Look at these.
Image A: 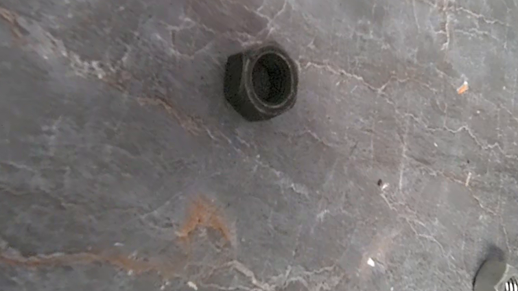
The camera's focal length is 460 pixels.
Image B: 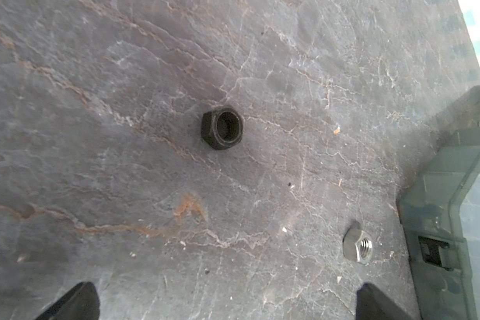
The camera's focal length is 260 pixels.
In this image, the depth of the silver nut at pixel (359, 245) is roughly 21 centimetres.
